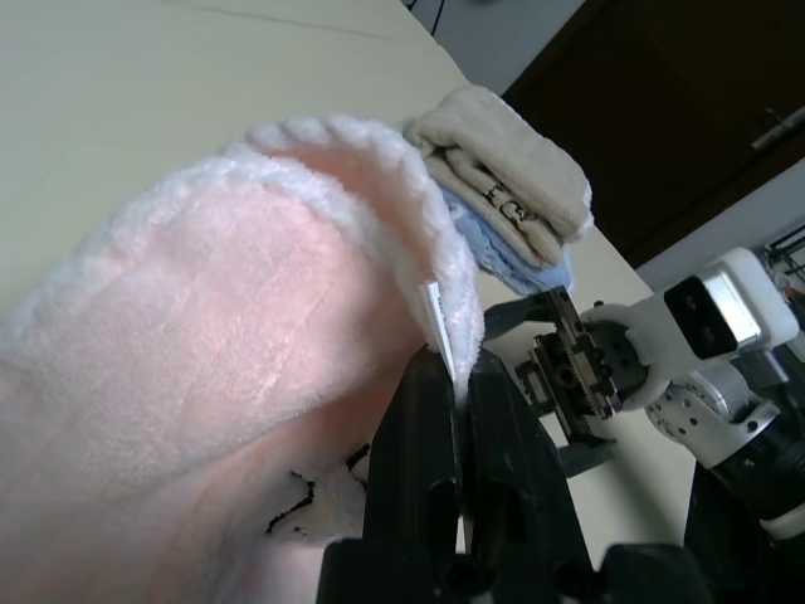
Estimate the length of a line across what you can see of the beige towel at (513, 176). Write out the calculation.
Real size ≈ 16.1 cm
Edges: (436, 108), (580, 237)
Apparent size = √((580 - 436)² + (237 - 108)²) = 193 px
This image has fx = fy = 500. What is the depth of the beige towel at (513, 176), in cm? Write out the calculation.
Depth = focal length × real size / apparent size = 500 × 16.1 / 193 = 41.7 cm
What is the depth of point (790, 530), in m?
0.288
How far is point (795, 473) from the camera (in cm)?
28.7
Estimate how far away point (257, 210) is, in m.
0.109
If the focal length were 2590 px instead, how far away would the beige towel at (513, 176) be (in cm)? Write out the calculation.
Depth = focal length × real size / apparent size = 2590 × 16.1 / 193 = 216.1 cm
